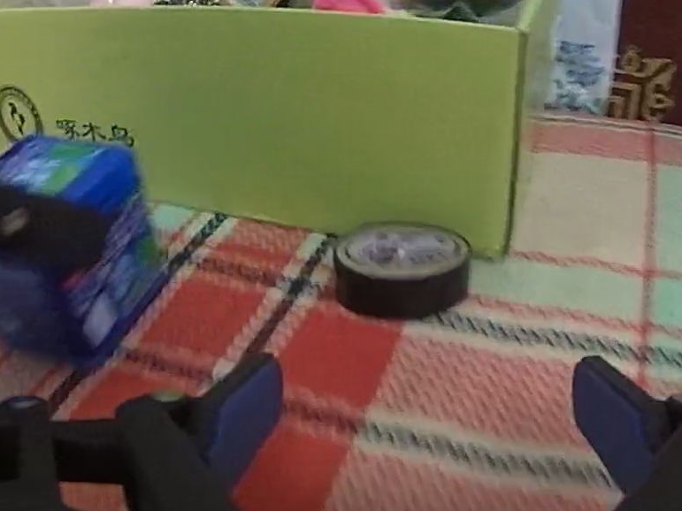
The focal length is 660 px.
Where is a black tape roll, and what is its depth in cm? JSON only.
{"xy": [390, 268], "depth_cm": 21.1}
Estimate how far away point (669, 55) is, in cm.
33.8
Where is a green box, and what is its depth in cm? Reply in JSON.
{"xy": [322, 120], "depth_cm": 22.3}
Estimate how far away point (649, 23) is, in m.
0.331
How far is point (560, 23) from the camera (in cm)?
34.2
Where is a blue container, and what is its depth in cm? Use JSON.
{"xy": [76, 320], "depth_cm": 17.3}
